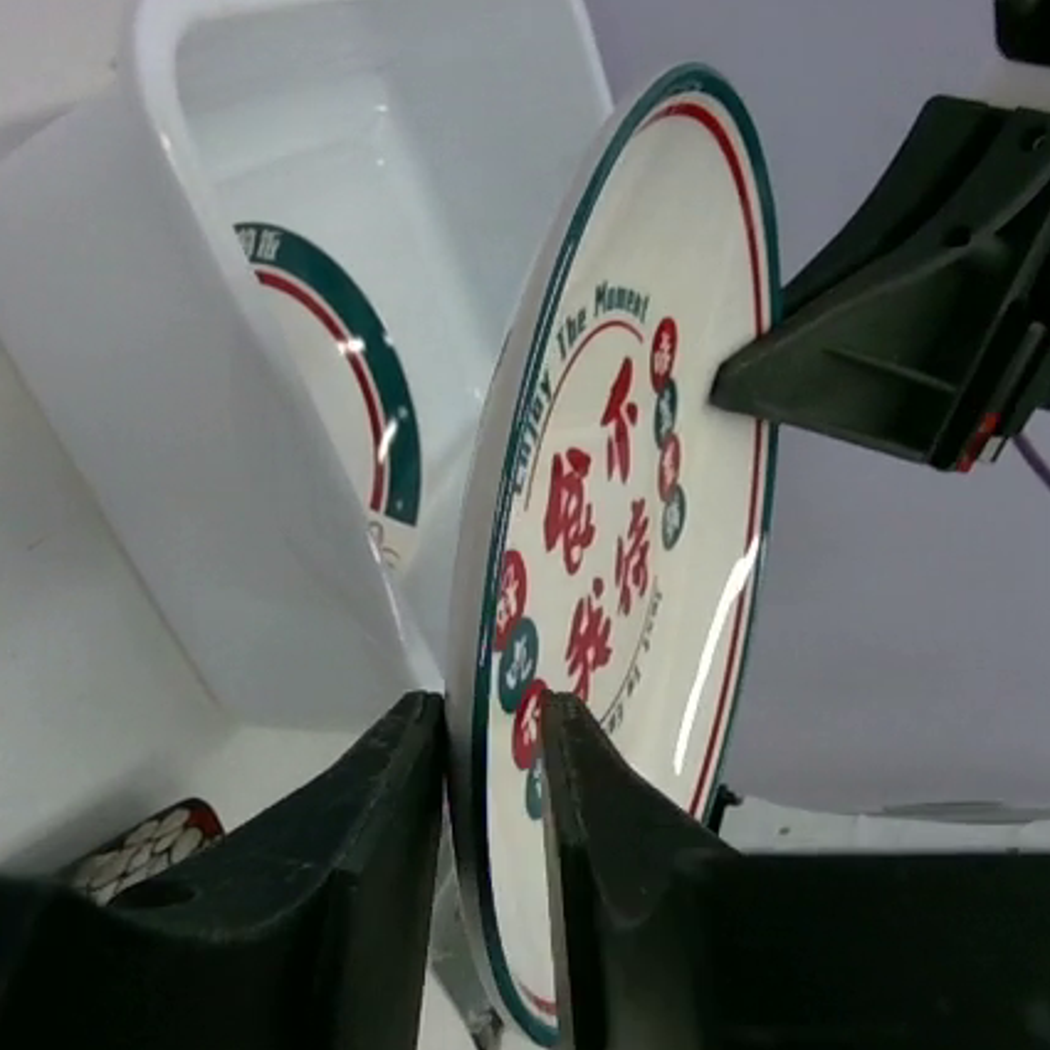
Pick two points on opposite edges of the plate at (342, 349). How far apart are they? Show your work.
Real size ≈ 17.3 cm
Opposite edges: (287, 230), (417, 516)
Size in pixels = √((417 - 287)² + (516 - 230)²) = 314 px
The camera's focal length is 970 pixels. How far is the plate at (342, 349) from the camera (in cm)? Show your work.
Depth = focal length × real size / size in pixels = 970 × 17.3 / 314 = 53.4 cm
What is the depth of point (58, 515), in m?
0.390
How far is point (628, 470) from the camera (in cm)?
22.6
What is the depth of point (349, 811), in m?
0.094
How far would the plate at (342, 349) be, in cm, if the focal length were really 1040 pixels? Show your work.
Depth = focal length × real size / size in pixels = 1040 × 17.3 / 314 = 57.3 cm
